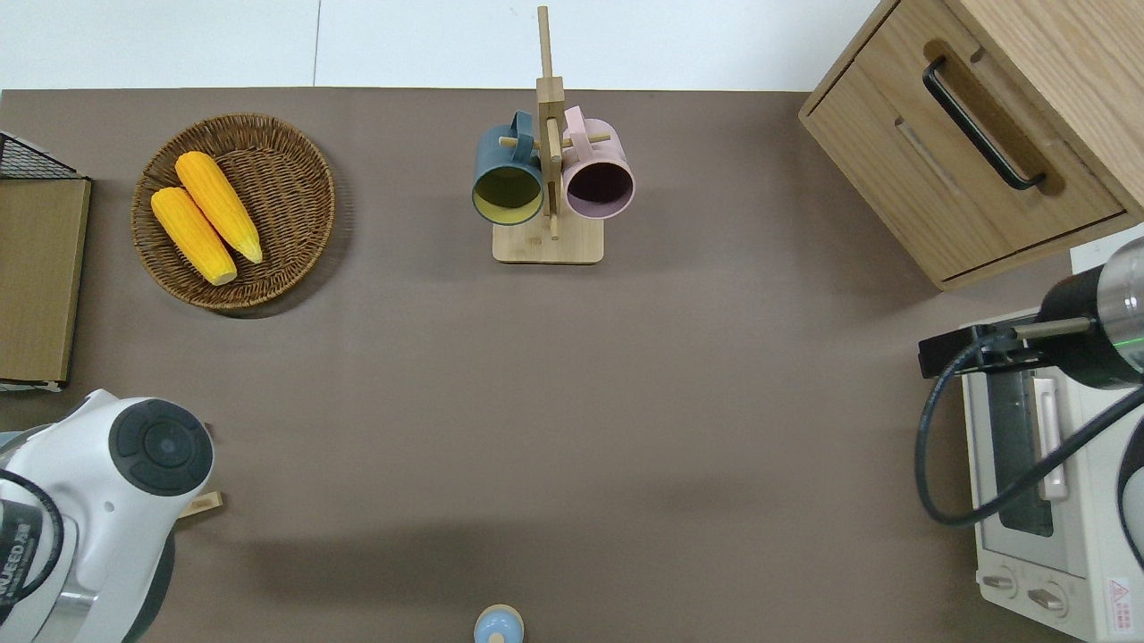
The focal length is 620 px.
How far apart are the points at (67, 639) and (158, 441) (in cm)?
11.9
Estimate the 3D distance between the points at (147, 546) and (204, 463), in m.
0.059
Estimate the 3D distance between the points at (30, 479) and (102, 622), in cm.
11.1
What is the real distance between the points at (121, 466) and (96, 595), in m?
0.077
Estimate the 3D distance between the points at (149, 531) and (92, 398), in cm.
19.3
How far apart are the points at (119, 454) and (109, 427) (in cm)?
2.0
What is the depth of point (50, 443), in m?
0.411
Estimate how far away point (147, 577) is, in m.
0.405
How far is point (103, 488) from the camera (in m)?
0.383
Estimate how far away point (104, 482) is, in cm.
38.2
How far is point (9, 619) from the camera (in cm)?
34.4
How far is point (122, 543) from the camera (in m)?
0.386
